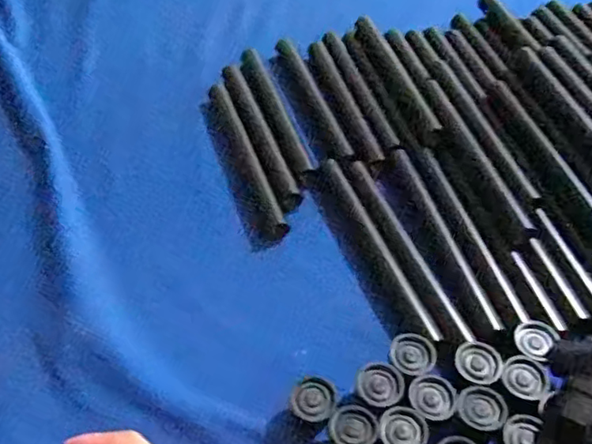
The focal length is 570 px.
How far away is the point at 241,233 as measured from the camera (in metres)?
0.547

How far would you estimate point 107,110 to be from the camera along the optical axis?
0.643 m

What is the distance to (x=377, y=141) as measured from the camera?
0.607 metres

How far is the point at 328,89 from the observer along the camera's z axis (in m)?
0.667

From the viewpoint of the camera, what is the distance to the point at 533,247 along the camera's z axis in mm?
525

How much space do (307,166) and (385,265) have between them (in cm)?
14.0

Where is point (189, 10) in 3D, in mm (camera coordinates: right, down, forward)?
(-145, -287, 775)

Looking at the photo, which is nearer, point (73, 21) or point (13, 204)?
point (13, 204)

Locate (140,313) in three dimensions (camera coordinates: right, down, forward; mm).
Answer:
(-136, 80, 498)

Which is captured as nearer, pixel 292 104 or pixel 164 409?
pixel 164 409

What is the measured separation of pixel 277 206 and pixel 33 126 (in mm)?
282

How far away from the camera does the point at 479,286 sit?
1.658 feet

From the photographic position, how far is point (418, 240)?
538mm

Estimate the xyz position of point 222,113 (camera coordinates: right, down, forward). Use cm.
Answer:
(-8.3, -12.2, 64.3)

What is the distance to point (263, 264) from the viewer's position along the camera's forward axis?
0.531 meters

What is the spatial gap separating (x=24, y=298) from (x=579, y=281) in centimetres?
48.9

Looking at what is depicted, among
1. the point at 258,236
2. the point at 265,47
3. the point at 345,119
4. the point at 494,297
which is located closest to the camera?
the point at 494,297

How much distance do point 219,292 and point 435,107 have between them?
1.022 ft

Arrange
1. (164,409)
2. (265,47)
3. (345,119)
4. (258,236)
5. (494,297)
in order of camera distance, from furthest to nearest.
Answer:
1. (265,47)
2. (345,119)
3. (258,236)
4. (494,297)
5. (164,409)

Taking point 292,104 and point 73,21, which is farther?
point 73,21

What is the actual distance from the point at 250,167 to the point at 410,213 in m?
0.170

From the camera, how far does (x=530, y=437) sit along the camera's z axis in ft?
1.345

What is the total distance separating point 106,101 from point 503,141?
1.451 feet
